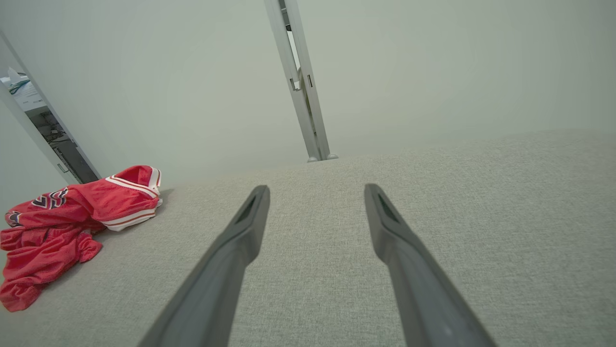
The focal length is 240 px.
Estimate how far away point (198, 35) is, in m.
0.688
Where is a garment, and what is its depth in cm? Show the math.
Position in the image: (62, 221)
Edge pixels: (48, 192), (94, 256)
Apparent size = sqrt((94 - 48)^2 + (256 - 192)^2) = 79 px
Physical size ≈ 13.4 cm
Depth = focal length * physical size / apparent size = 240 * 13.4 / 79 = 40.7 cm
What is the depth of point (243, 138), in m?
0.836
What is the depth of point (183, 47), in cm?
71.2
